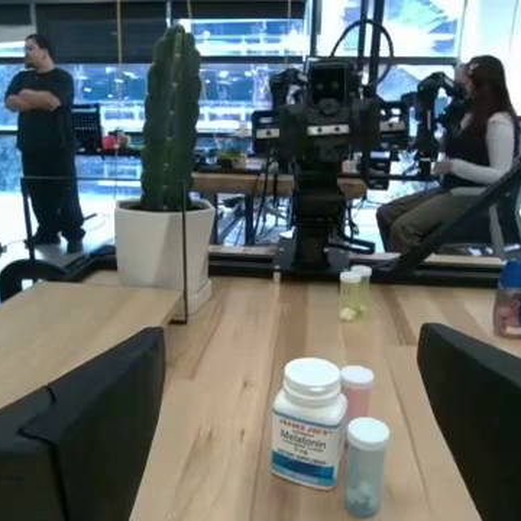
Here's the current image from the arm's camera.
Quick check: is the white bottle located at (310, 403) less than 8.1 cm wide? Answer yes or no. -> Yes
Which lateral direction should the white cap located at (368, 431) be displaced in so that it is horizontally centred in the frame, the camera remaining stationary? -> Left
